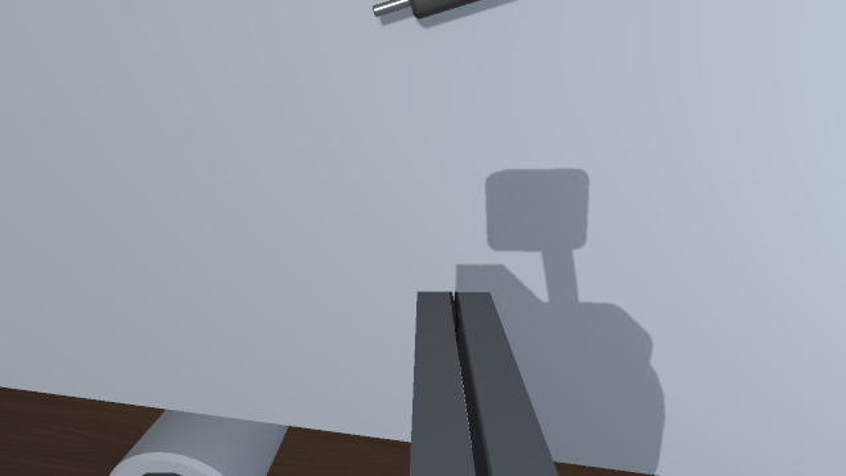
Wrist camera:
[request] Need depth of the point at (201,15) from the camera.
[reply] The point at (201,15) appears at a camera distance of 17.6 cm.
[request] How far forward must the end effector still travel before its fingertips come level with the point at (781,12)?
[reply] The approach-axis offset between the TCP and the point at (781,12) is 6.9 cm.
[request] How much reach is still needed along the approach axis to get level with the point at (459,42)?
[reply] Measured along the approach axis, the fingertips are short of the point at (459,42) by 7.3 cm.
[request] What left-right shift would put the TCP in line with the point at (201,15)?
[reply] The lateral move that lines the hand up with the point at (201,15) is 10.9 cm to the left.
[request] Exercise: find the lateral displacement from the fingertips to the point at (459,42).
[reply] The off-center distance of the point at (459,42) from the gripper centerline is 0.6 cm to the right.
[request] In order to align with the point at (781,12), should the arm translate left or right?
[reply] For alignment with the point at (781,12), the direction of travel is right.
